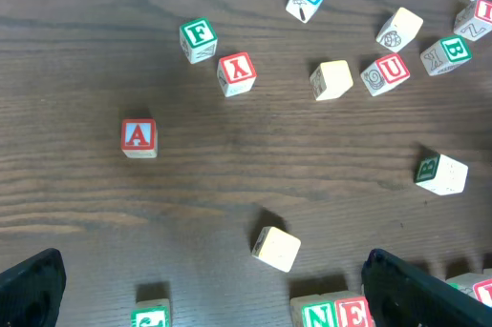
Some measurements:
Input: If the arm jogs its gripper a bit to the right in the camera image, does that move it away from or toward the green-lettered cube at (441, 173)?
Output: toward
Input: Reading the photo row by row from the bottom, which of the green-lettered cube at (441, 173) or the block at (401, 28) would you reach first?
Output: the green-lettered cube
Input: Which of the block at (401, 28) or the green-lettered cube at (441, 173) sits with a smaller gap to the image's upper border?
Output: the block
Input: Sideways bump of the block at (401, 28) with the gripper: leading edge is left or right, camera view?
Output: right
